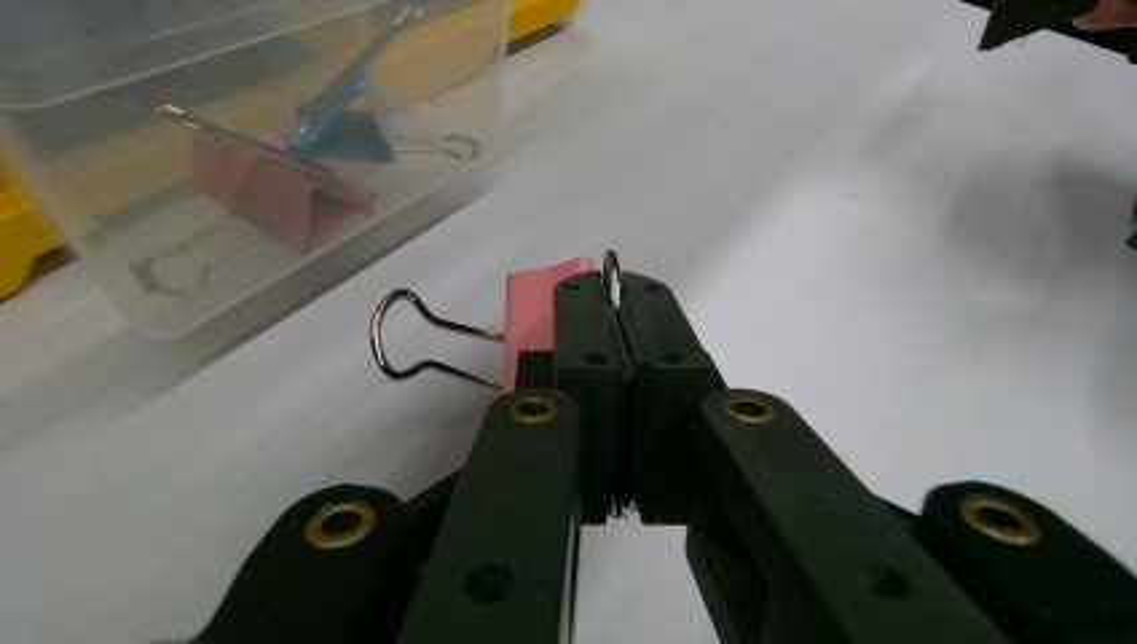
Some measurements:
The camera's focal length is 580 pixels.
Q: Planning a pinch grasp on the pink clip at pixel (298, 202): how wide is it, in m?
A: Roughly 0.016 m.
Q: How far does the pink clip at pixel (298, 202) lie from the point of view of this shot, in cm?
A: It's about 14.1 cm away.
